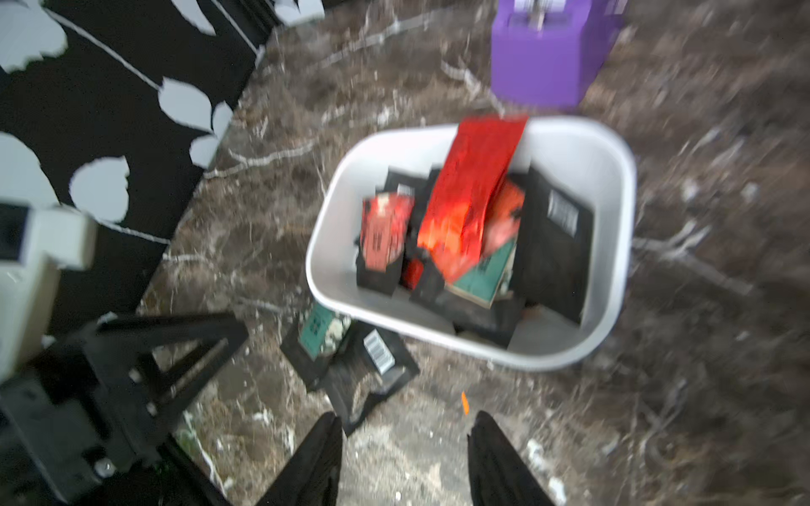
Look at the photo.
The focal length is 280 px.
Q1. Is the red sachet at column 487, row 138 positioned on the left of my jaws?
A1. No.

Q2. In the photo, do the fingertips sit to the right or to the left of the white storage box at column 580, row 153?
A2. Left.

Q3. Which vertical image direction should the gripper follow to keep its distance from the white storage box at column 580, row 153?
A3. Down.

